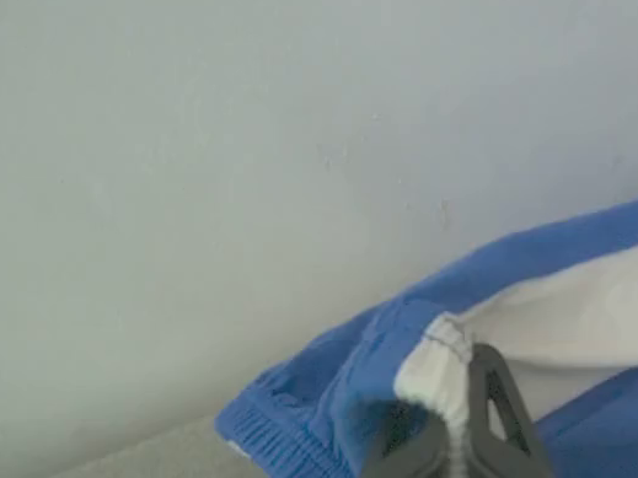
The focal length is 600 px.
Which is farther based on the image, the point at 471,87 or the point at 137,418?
the point at 137,418

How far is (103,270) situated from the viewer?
30.5cm

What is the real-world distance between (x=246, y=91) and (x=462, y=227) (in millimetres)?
139

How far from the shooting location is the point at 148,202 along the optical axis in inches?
11.37

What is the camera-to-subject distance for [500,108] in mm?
299

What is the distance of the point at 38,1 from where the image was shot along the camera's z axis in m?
0.236

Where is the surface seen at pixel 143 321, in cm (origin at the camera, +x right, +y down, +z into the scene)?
(-8.6, 4.2, 32.7)

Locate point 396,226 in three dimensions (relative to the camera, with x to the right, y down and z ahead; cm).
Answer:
(4.1, -0.7, 32.9)

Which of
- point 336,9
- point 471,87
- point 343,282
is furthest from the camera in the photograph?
point 343,282

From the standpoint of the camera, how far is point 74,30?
24.3 cm

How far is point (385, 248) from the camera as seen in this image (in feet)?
1.099

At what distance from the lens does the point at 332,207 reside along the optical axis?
0.312m

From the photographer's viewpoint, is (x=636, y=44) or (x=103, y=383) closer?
(x=636, y=44)

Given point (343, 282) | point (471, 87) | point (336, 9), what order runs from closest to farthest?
point (336, 9)
point (471, 87)
point (343, 282)

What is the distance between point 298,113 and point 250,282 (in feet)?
0.310

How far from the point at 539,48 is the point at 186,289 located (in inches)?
8.16

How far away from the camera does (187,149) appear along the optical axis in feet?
0.912

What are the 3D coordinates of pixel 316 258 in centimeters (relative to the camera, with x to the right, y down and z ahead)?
(-0.1, 1.1, 32.8)

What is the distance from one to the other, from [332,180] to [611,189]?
0.578ft

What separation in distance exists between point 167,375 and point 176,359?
0.038 ft

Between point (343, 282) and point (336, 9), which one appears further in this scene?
point (343, 282)

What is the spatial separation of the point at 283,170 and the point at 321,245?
0.049m

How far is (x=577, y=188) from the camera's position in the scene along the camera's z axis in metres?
0.343
